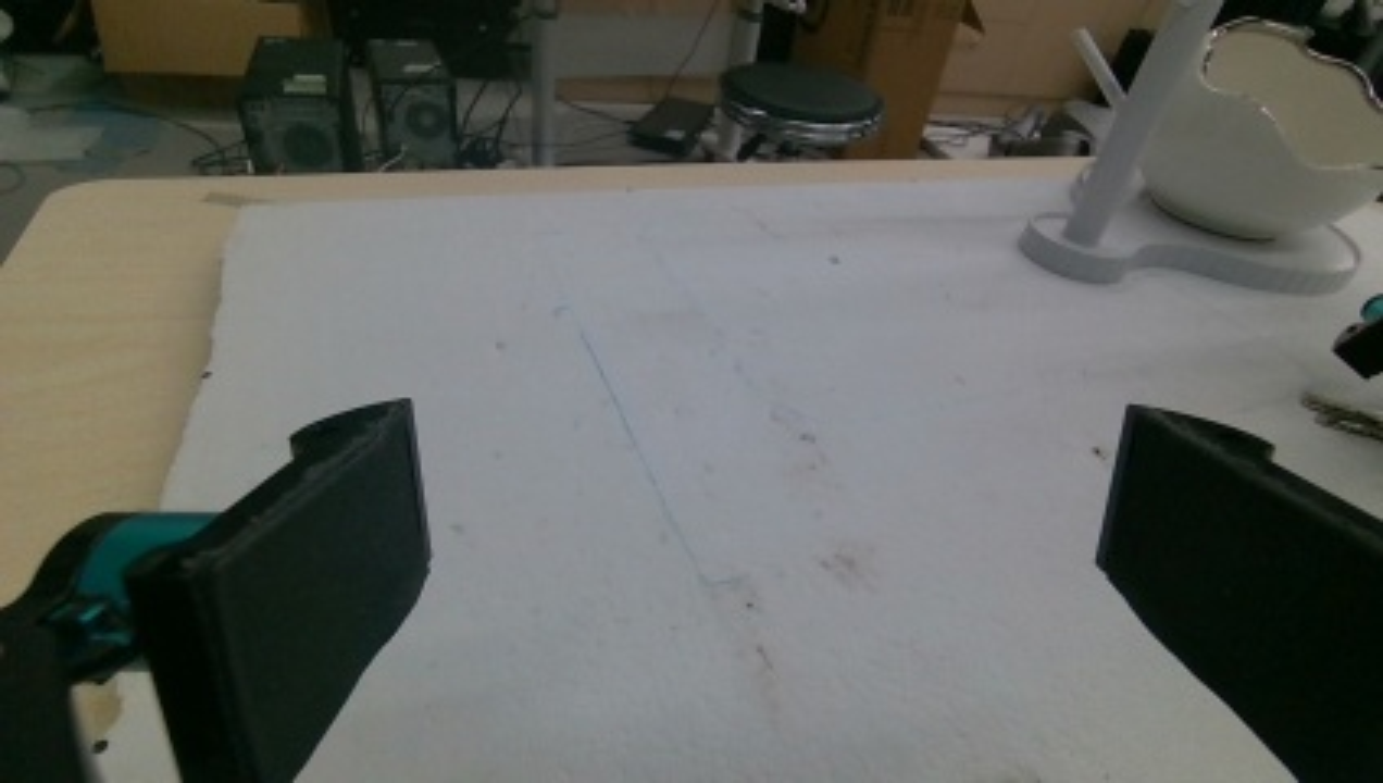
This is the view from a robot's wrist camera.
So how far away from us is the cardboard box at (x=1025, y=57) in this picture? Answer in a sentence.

The photo places the cardboard box at (x=1025, y=57) at a depth of 262.5 cm.

